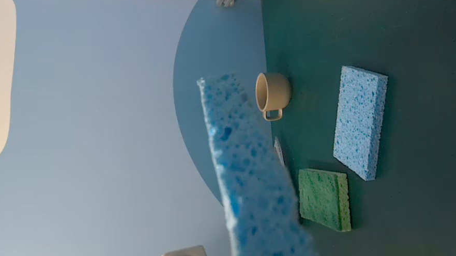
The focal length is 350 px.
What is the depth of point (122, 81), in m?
0.733
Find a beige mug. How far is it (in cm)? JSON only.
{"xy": [271, 83], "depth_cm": 63.2}
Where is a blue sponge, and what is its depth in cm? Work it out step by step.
Pixel: (361, 85)
Edge pixels: (354, 171), (364, 70)
Apparent size = √((364 − 354)² + (171 − 70)²) = 101 px
Actual size ≈ 11.9 cm
Depth = focal length × actual size ÷ apparent size = 350 × 11.9 ÷ 101 = 41.2 cm
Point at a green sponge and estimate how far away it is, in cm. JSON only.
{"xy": [323, 188], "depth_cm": 49.8}
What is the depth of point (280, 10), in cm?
69.2
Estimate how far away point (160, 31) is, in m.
0.771
